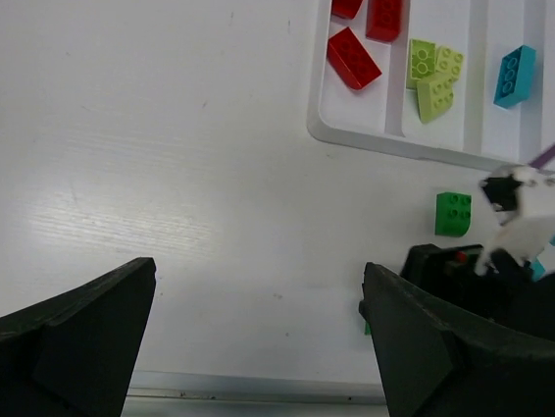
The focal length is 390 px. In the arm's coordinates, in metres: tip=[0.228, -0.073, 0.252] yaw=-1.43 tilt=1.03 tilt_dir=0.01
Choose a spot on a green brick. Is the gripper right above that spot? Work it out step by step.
Green brick: at (452, 205)
Spot straight below the gripper: (212, 273)
Offset right in the picture ~ 0.261 m
Offset up in the picture ~ 0.079 m
Picture right, in the arm's axes = (cos(yaw), sin(yaw)) = (cos(-1.43), sin(-1.43)) = (0.140, -0.990)
Picture up, in the arm's axes = (-sin(yaw), cos(yaw)) = (0.990, 0.140)
Move = offset right * picture right + offset up * picture up = 0.261 * (0.140, -0.990) + 0.079 * (0.990, 0.140) = (0.115, -0.247) m
Target = tip + move = (0.228, -0.073) + (0.115, -0.247) = (0.343, -0.320) m
Distance to move = sqrt(0.115**2 + (-0.247)**2) = 0.272 m
Lined up (within 0.02 m)? 0.272 >= 0.02, so no
